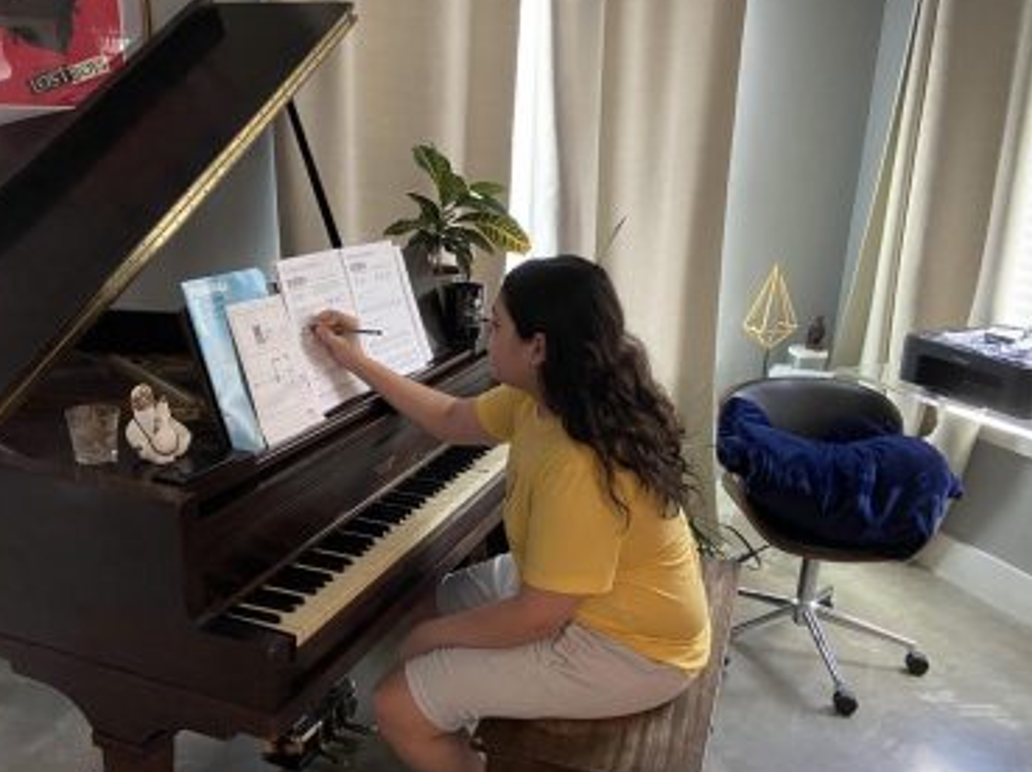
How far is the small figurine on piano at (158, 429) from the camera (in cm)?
137.3
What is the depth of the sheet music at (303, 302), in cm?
167.8
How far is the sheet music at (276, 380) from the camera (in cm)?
153.7
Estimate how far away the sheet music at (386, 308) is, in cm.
188.8
